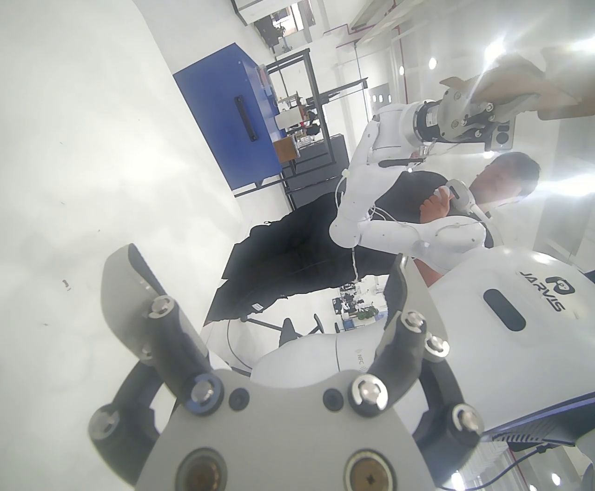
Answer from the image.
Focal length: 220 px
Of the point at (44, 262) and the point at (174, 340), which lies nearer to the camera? In the depth comparison of the point at (44, 262) and the point at (174, 340), the closer one is the point at (174, 340).
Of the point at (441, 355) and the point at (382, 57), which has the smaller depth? Of the point at (441, 355) and the point at (382, 57), the camera is closer to the point at (441, 355).
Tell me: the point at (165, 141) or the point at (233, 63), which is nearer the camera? Checking the point at (165, 141) against the point at (233, 63), the one with less depth is the point at (165, 141).
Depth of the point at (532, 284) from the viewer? Measured from the camera, the point at (532, 284) is 28.4 centimeters away.
